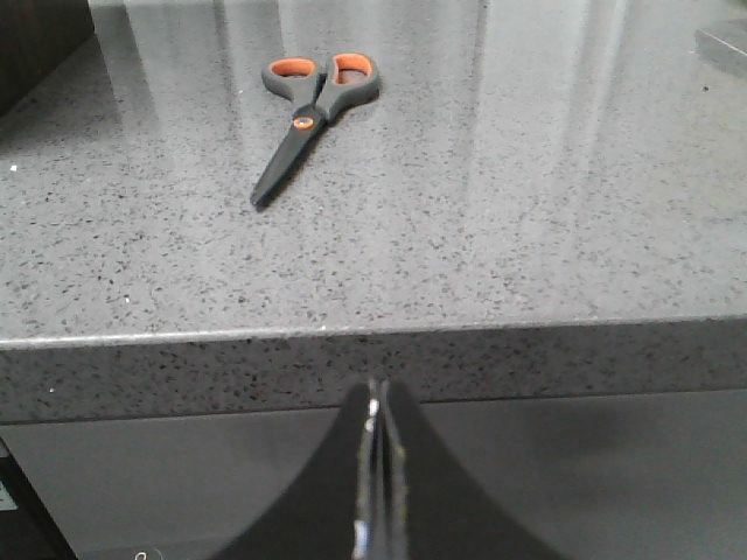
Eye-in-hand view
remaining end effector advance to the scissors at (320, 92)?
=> 266 millimetres
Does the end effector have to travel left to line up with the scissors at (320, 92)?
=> Yep
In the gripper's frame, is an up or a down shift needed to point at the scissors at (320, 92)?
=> Up
